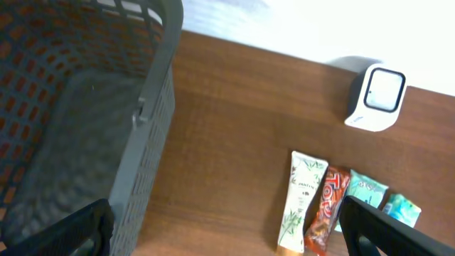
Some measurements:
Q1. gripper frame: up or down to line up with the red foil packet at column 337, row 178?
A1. To aim directly at the red foil packet at column 337, row 178, the end effector must shift, in its own frame, down.

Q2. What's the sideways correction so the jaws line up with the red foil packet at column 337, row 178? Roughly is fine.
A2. Laterally, the red foil packet at column 337, row 178 lies away from the gripper tips by 22 centimetres to the right.

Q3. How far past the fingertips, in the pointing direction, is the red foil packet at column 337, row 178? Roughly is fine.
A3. In the pointing direction, the distance still to close between the jaws and the red foil packet at column 337, row 178 is 31 centimetres.

